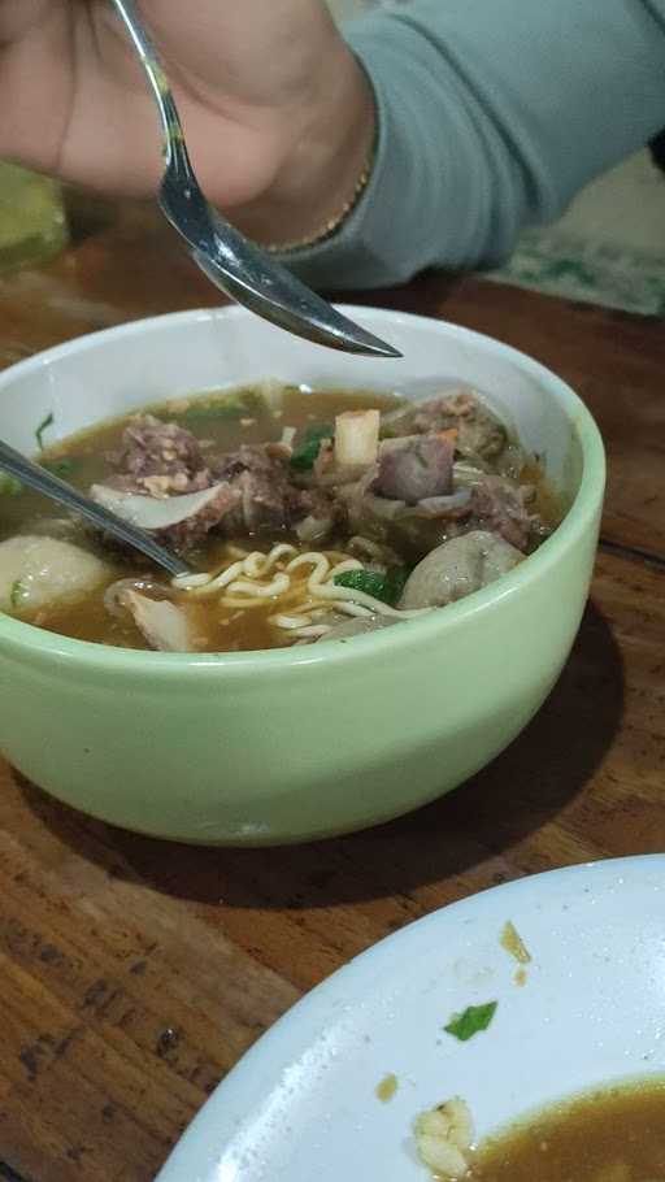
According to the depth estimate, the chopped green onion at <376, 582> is 0.428 m from the camera.
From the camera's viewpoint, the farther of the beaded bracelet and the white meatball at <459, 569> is the beaded bracelet.
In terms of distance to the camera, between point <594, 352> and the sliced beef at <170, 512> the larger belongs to point <594, 352>.
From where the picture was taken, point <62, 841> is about 0.417 m away.
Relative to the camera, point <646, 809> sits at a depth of 0.415 m.
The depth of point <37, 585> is 0.434 m.
